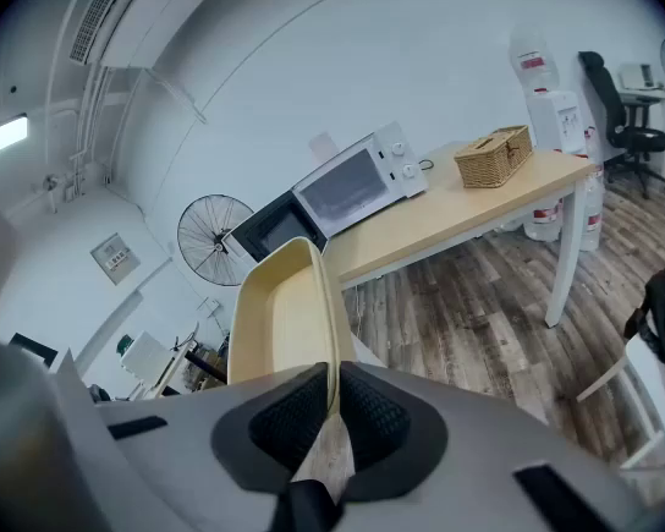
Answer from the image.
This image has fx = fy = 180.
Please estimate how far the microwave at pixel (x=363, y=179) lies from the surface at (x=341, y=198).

roughly 113 mm

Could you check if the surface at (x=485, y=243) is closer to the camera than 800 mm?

nope

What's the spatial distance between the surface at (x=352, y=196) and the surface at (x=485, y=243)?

The distance is about 1321 mm.

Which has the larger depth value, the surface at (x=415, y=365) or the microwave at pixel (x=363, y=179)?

That's the surface at (x=415, y=365).

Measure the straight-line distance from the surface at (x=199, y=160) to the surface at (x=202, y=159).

Around 42 mm.

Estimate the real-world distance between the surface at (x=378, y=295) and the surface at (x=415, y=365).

728 mm

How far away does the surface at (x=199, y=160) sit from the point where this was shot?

It's 1550 mm away.

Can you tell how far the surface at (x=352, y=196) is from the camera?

Around 700 mm.

